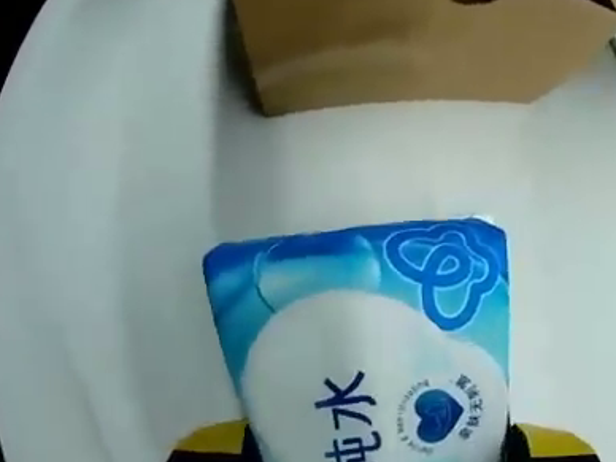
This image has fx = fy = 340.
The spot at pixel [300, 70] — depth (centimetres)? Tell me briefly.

The spot at pixel [300, 70] has a depth from the camera of 12.8 cm.

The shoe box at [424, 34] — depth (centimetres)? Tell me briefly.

The shoe box at [424, 34] has a depth from the camera of 10.7 cm.

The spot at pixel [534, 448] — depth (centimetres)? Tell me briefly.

The spot at pixel [534, 448] has a depth from the camera of 6.2 cm.

